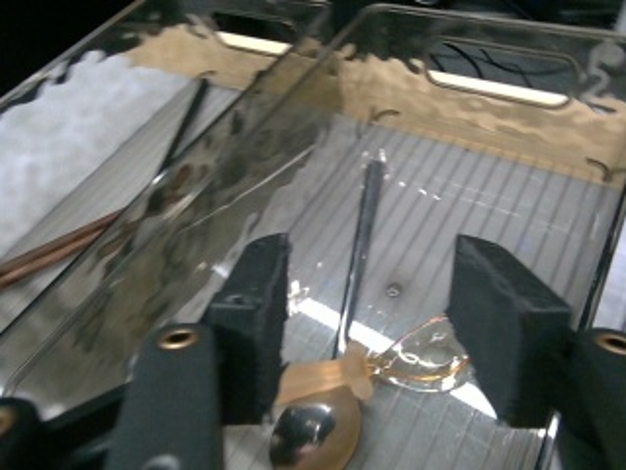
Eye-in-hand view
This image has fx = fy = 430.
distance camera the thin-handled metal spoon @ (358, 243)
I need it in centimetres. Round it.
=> Roughly 24cm.
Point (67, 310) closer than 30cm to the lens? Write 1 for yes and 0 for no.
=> 1
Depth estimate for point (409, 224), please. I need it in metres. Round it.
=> Roughly 0.24m.
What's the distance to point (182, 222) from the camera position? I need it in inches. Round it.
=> Roughly 8in.
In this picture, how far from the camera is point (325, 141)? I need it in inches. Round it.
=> Roughly 11in.
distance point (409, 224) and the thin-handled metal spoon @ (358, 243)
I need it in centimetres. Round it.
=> Roughly 3cm.
